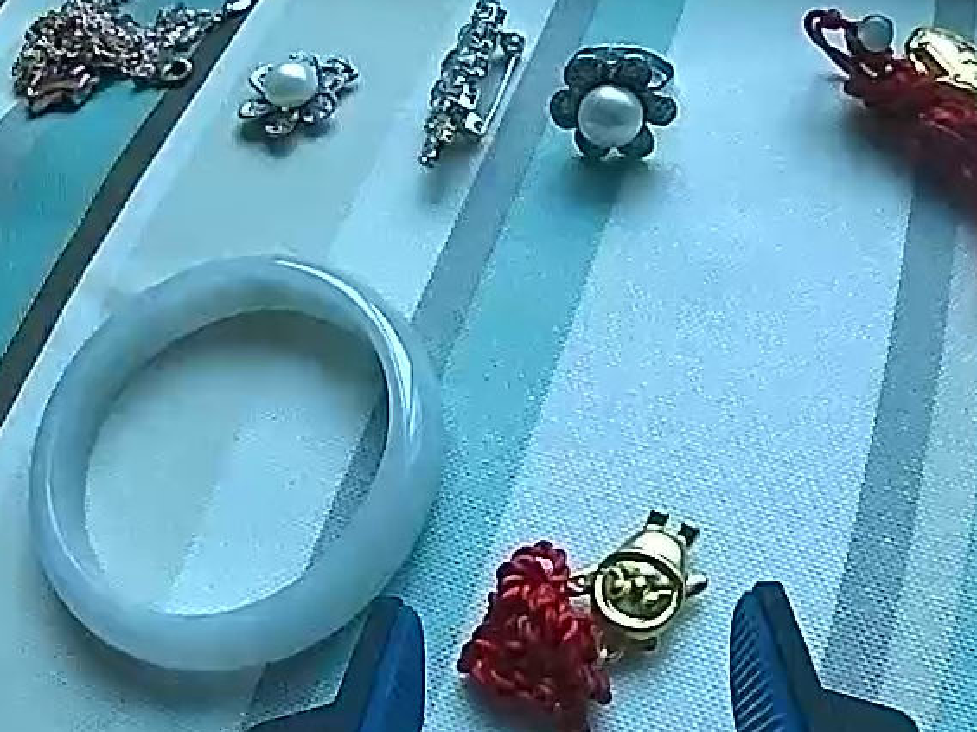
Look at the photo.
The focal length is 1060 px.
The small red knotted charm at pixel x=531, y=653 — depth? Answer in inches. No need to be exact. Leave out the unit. 5
